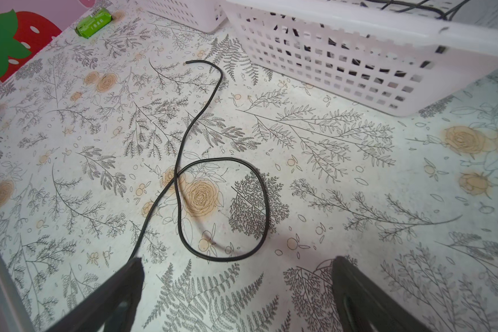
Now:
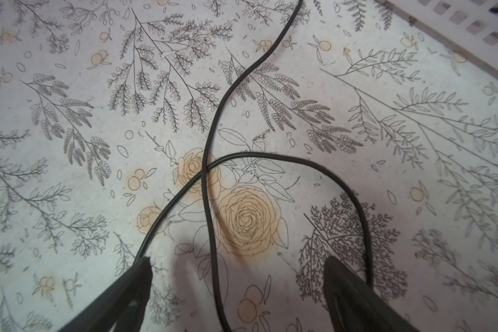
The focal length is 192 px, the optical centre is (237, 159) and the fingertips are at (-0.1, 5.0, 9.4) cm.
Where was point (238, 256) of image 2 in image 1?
[197, 217]
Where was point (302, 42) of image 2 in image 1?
[225, 97]
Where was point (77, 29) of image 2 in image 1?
[104, 118]
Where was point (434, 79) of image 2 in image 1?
[296, 100]
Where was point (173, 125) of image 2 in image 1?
[158, 156]
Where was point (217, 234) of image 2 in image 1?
[185, 208]
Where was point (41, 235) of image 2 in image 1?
[90, 231]
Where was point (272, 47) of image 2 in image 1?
[207, 103]
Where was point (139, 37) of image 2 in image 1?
[138, 115]
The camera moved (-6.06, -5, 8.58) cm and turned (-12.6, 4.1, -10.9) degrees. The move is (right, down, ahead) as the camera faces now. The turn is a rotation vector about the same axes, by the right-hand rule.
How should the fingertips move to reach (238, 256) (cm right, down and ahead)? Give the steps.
Same point in image 1: (197, 217)
Lens distortion: small
Corrected for the turn = (197, 217) rotated by (12.6, -4.1, 10.9) degrees = (178, 164)
Parallax in y = 164 - 256 = -92 px
Pixels from centre = 164 - 159 = 5 px
Depth = (focal length * move down - pixels from centre * move ahead) / parallax = (192 * (-5) - 5 * 8.58) / (-92) = (-960 - 42.9) / (-92) = -1002.9 / (-92) = 10.9 cm
Right of the camera ~ 0.1 cm
Down from the camera ~ 5.2 cm
From the fingertips = (right, down, depth) - fingertips = (0.1, 5.2, 10.9) - (-0.1, 5.0, 9.4) = (0.2, 0.2, 1.5) cm
Between the fingers? maybe
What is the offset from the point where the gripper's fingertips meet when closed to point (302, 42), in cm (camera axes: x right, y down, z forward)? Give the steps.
Same point in image 1: (225, 97)
Lens distortion: small
Corrected for the turn = (225, 97) rotated by (12.6, -4.1, 10.9) degrees = (227, 43)
Parallax in x = 227 - 302 = -75 px
Pixels from centre = 227 - 237 = -10 px
Depth = (focal length * move right - pixels from centre * move ahead) / parallax = (192 * (-6.06) - (-10) * 8.58) / (-75) = (-1163.52 - (-85.8)) / (-75) = -1077.72 / (-75) = 14.4 cm
Right of the camera ~ 4.8 cm
Down from the camera ~ -8.2 cm
From the fingertips = (right, down, depth) - fingertips = (4.8, -8.2, 14.4) - (-0.1, 5.0, 9.4) = (4.9, -13.2, 5.0) cm
Between the fingers? no
